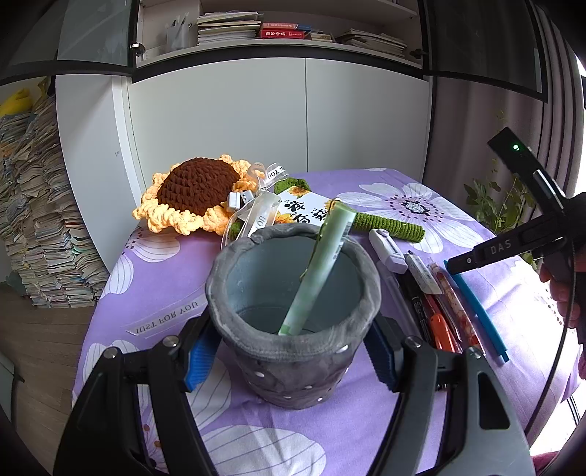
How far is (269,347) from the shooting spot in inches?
2.43

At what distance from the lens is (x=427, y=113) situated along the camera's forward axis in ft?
2.19

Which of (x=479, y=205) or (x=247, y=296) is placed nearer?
(x=247, y=296)

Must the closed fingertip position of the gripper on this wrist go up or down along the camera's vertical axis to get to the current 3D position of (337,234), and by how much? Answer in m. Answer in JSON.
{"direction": "up", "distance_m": 0.037}

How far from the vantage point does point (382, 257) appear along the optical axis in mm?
215

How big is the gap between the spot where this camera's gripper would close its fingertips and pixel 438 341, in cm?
12.1

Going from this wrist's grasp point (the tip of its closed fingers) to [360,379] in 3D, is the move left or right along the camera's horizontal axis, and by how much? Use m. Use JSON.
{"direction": "right", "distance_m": 0.047}

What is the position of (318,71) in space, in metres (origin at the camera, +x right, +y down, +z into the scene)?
(0.071, -0.489, 0.518)

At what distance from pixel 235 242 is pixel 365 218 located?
205 mm

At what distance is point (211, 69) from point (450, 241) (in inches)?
25.96

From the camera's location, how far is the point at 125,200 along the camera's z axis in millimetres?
502

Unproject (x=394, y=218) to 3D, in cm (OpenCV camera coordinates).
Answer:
(15.1, -3.1, 31.4)

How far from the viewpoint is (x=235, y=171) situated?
34.7cm

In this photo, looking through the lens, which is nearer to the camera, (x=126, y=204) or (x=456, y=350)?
(x=456, y=350)

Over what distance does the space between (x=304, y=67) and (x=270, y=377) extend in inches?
27.23

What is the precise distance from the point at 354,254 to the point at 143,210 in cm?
28.5

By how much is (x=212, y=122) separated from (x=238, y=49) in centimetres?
23.3

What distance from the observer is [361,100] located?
1.958 feet

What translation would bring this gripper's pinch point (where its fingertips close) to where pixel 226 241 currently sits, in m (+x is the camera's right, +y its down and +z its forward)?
(-0.073, -0.033, 0.103)

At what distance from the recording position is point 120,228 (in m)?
0.54

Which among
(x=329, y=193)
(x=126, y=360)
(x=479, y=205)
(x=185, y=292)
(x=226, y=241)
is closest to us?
(x=126, y=360)

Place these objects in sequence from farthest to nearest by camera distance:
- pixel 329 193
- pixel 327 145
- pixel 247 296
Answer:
pixel 327 145, pixel 329 193, pixel 247 296

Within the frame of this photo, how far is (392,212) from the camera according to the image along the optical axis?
12.90 inches

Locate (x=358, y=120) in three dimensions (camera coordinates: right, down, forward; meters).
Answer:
(0.208, -0.385, 0.634)

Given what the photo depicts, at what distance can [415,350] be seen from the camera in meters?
0.07

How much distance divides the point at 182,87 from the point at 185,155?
0.666 ft

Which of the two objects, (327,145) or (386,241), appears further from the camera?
(327,145)
